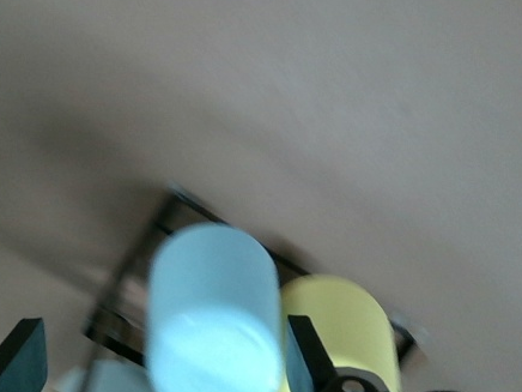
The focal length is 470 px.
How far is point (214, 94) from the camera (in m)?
0.334
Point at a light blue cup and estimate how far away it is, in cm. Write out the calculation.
Pixel: (212, 353)
Edge pixels: (147, 325), (278, 325)
Span in pixels = 278 − 147 = 131 px
Physical span ≈ 5.7 cm
Distance = focal length × physical span ÷ span in pixels = 470 × 5.7 ÷ 131 = 20.5 cm
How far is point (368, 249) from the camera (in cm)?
35.8
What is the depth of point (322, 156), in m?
0.344
